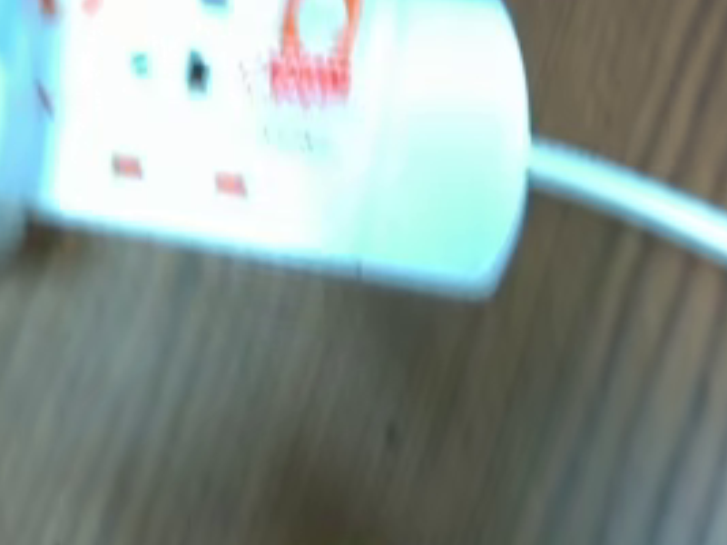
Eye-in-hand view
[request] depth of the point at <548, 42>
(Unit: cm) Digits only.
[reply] 22.1
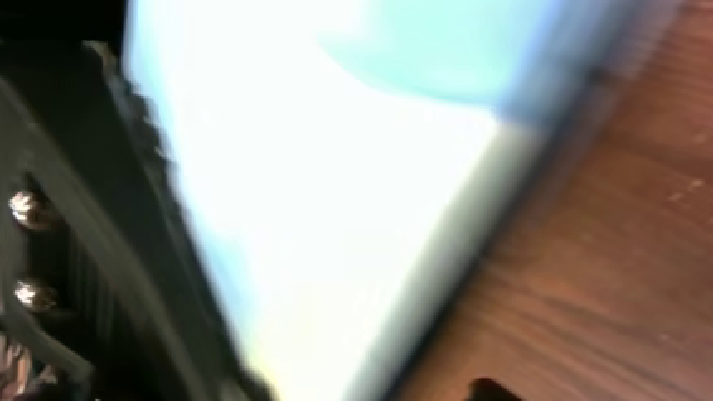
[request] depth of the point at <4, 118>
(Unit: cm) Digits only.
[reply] 8.2
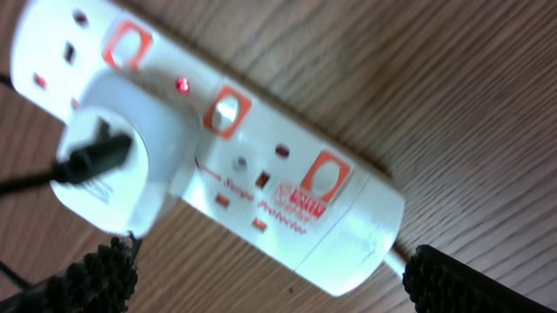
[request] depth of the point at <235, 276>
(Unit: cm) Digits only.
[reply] 18.9
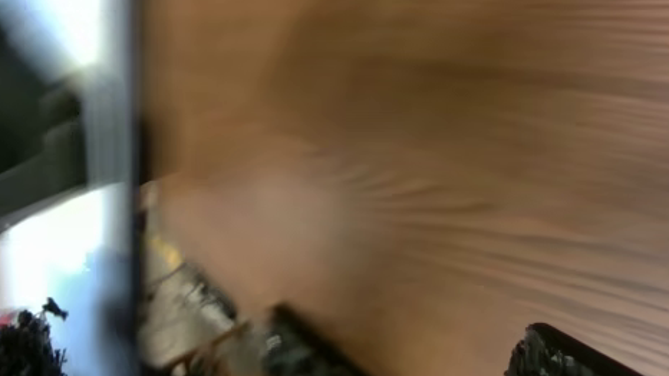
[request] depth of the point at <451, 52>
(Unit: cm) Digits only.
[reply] 33.5
